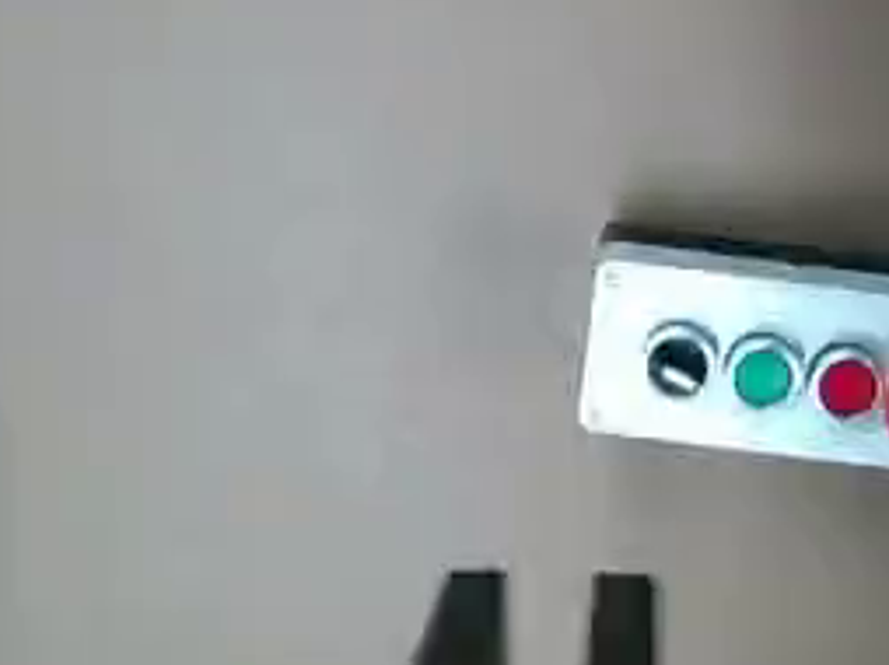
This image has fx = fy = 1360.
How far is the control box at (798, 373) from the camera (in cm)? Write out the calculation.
Actual span ≈ 7.6 cm
Edges: (787, 452), (816, 262)
Span in pixels = √((816 − 787)² + (452 − 262)²) = 192 px
Distance from the camera = focal length × actual span ÷ span in pixels = 1360 × 7.6 ÷ 192 = 53.8 cm
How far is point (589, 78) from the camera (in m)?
0.580
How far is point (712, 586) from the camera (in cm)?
62.9
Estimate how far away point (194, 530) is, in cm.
62.2
